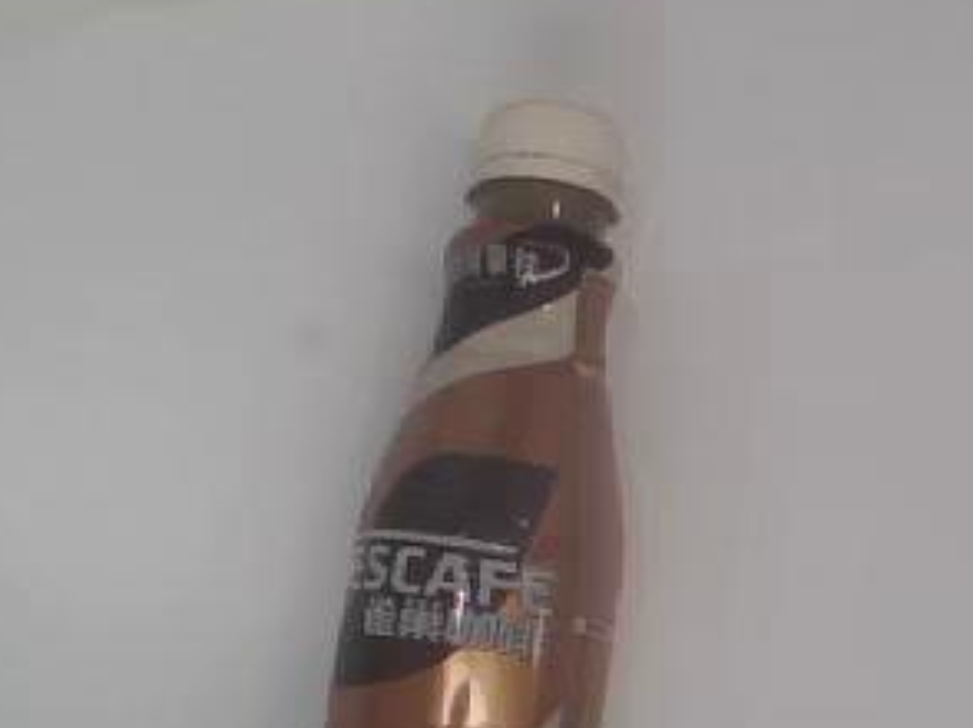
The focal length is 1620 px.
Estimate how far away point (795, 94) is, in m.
0.381
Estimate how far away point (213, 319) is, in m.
0.373
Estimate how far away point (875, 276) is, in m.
0.379
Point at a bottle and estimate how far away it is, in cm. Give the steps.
Pixel: (488, 560)
Edge pixels: (377, 478), (619, 517)
Span in pixels = sqrt((619 - 377)**2 + (517 - 478)**2) = 245 px
Physical span ~ 5.0 cm
Distance = focal length * physical span / span in pixels = 1620 * 5.0 / 245 = 33.1 cm
